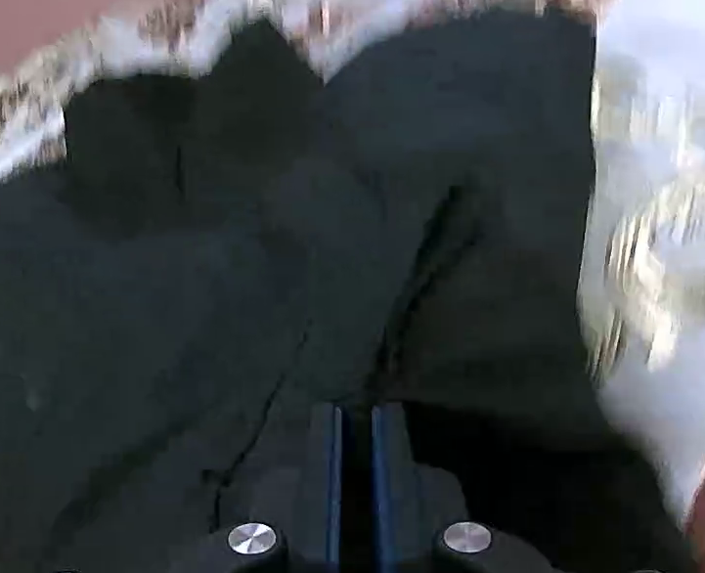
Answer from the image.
Q: What's the as-the-crow-flies distance from the spot at pixel (304, 562) to the spot at pixel (58, 503) in cm?
A: 17.9 centimetres
Q: Please identify which of the spot at pixel (213, 284) and the spot at pixel (58, 503) is nearest the camera.
A: The spot at pixel (58, 503)
Q: Find how much deeper the spot at pixel (686, 473) is than the spot at pixel (304, 562) in this image. I need it in cm.
A: 7.0 centimetres
